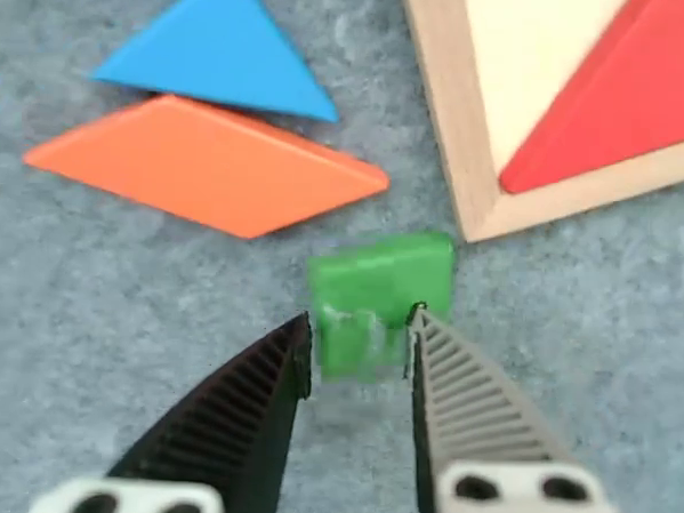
(1) Which sits closer to the camera, the spot at pixel (330,461) or the spot at pixel (204,16), in this frame?
Solution: The spot at pixel (204,16)
(2) Which sits closer to the camera, the spot at pixel (419,261) or the light blue triangle seen at (219,51), in this frame?
Solution: The light blue triangle seen at (219,51)
(3) Which sits closer to the camera, the spot at pixel (326,211) or the spot at pixel (223,71), in this frame?
Solution: The spot at pixel (223,71)
(4) Which sits closer to the camera, the flat orange parallelogram seen at (207,166) or the spot at pixel (640,286), in this frame?
Solution: The flat orange parallelogram seen at (207,166)
(5) What's the z-distance of the spot at pixel (212,243) from the camera? Give it in cm. Round it.
Solution: 13 cm
(6) Give the 3D distance separating the light blue triangle seen at (219,51) and the flat orange parallelogram seen at (207,166). Give it in cm. Round it.
Solution: 2 cm
(7) Distance of the spot at pixel (640,286) relative to the spot at pixel (204,16)? Give it in cm. Round it.
Solution: 12 cm
